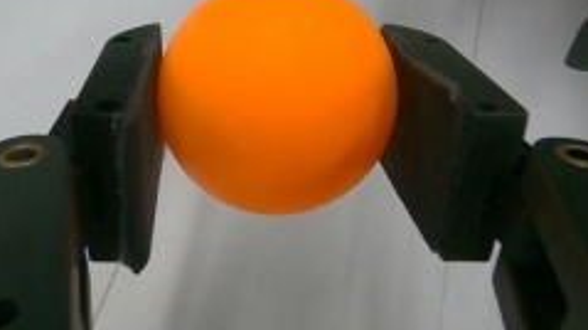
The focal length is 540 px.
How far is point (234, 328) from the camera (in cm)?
14.6
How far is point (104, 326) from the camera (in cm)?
14.2
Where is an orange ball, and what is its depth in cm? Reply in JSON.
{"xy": [276, 72], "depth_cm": 7.0}
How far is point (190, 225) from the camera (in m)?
0.158
